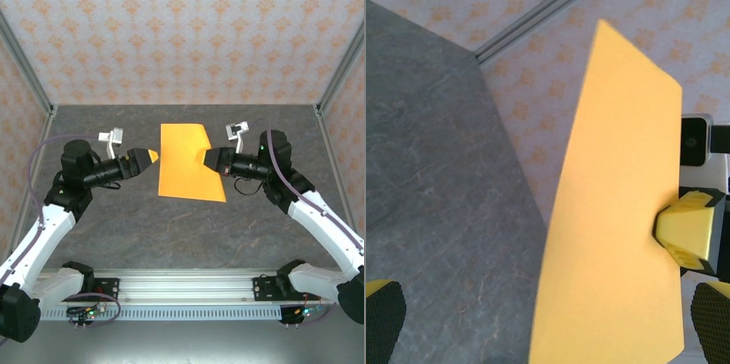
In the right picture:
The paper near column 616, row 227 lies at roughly 149 mm from the camera.
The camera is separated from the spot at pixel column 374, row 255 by 355 mm.
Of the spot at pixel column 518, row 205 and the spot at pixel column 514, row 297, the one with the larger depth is the spot at pixel column 518, row 205.
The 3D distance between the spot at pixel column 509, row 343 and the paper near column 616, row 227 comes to 439 mm.
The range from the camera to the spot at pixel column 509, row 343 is 497 mm.
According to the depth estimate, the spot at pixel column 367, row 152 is 403 mm from the camera.
